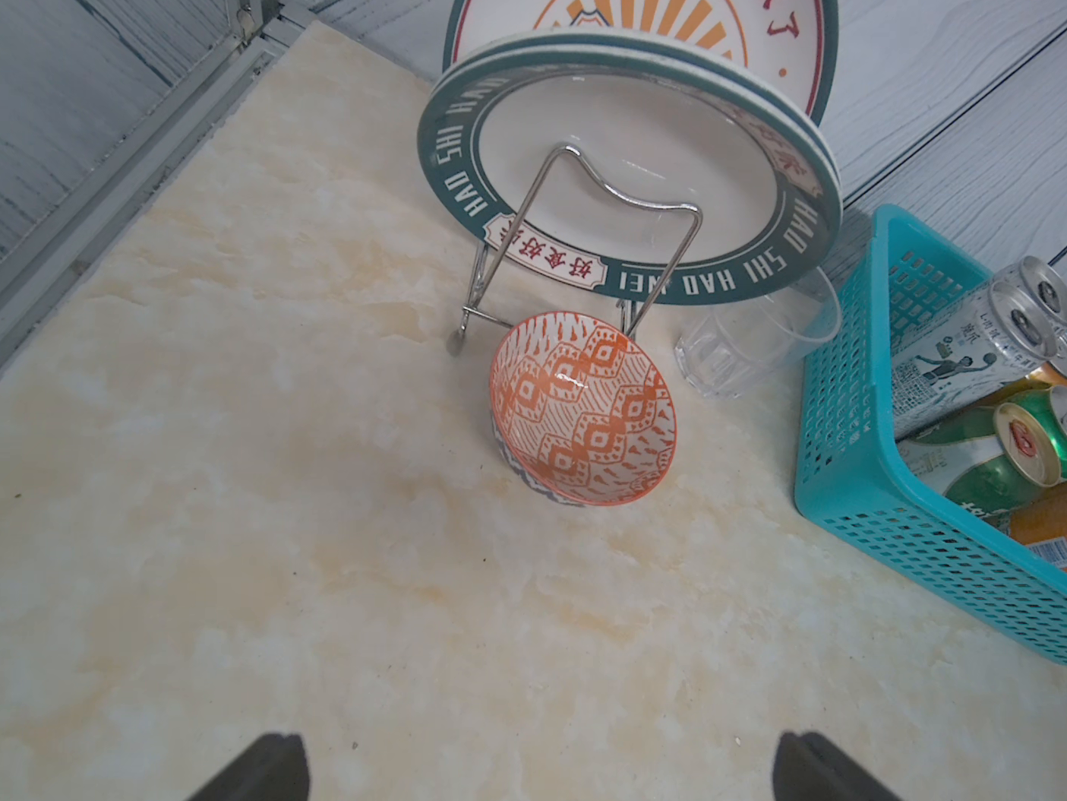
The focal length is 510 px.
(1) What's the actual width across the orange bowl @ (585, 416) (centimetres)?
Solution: 10.9 cm or so.
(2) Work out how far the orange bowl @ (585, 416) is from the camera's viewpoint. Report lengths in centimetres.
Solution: I'd say 33.6 cm.
